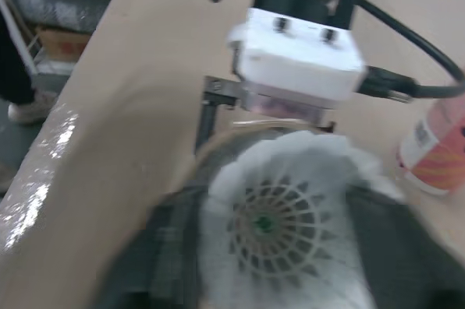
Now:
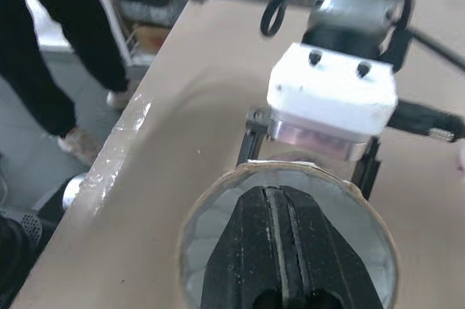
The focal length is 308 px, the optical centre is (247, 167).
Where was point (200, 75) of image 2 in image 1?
[135, 80]
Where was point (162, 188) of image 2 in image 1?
[103, 211]
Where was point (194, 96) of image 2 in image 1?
[131, 104]
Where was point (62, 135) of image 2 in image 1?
out of view
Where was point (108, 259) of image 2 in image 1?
[40, 307]
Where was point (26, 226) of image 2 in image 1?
out of view
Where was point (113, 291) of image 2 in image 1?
out of view
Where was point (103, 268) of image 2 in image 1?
out of view
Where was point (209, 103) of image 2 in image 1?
[149, 111]
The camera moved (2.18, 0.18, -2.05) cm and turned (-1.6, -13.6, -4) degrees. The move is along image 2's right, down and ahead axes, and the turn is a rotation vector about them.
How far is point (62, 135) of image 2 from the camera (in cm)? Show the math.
Same point in image 1: out of view, so can't triangulate
Estimated depth ≈ 106.1 cm
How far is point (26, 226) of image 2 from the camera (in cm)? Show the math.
Same point in image 1: out of view, so can't triangulate
Estimated depth ≈ 34.0 cm
